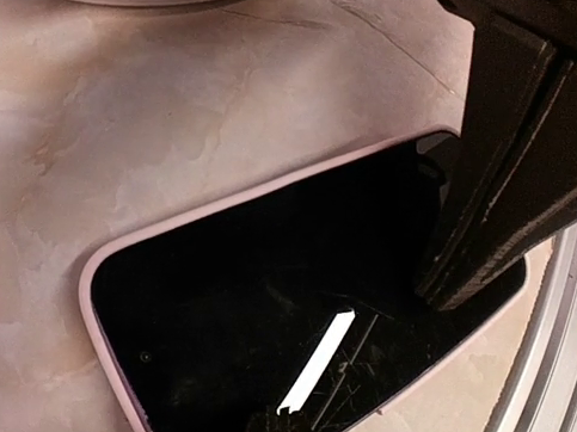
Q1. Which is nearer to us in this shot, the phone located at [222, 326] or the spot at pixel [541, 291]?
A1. the phone located at [222, 326]

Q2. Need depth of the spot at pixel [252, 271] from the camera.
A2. 112 mm

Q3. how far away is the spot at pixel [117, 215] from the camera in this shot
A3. 117 mm

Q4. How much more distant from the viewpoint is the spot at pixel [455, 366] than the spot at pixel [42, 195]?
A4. 26 mm

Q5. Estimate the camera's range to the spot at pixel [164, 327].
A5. 98 mm

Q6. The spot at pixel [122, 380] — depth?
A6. 91 mm

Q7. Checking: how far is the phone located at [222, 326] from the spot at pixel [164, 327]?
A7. 15 mm

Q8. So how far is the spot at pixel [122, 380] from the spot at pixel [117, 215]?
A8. 49 mm

